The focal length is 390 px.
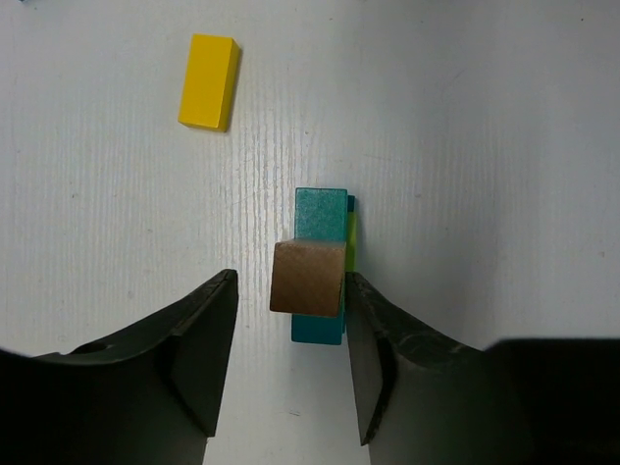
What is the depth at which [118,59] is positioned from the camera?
0.752 ft

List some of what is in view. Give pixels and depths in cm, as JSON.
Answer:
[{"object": "loose yellow block", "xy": [209, 68], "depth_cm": 21.3}, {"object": "counter", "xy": [488, 145], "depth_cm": 21.0}, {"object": "wood block tower", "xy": [317, 265], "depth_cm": 13.4}, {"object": "longer teal block", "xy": [320, 209], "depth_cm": 18.3}]

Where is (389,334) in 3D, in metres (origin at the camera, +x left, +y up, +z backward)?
(-0.018, -0.022, -0.085)

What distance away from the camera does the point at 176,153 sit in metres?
0.23

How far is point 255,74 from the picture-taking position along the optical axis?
221 mm

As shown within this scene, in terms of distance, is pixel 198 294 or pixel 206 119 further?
pixel 206 119

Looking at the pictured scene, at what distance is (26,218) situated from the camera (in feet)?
0.78

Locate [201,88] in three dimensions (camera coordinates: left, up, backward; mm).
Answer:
(60, 80, -214)

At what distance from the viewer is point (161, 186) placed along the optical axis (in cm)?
22.8

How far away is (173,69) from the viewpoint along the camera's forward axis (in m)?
0.23

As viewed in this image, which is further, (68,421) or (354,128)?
(354,128)

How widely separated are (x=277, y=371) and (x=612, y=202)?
0.20 meters

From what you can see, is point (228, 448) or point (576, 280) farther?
point (228, 448)

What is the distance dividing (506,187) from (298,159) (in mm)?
115

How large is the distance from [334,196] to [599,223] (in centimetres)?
14.5

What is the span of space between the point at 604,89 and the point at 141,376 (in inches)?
9.88

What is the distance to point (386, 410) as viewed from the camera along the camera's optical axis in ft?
0.24

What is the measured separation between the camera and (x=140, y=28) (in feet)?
0.75
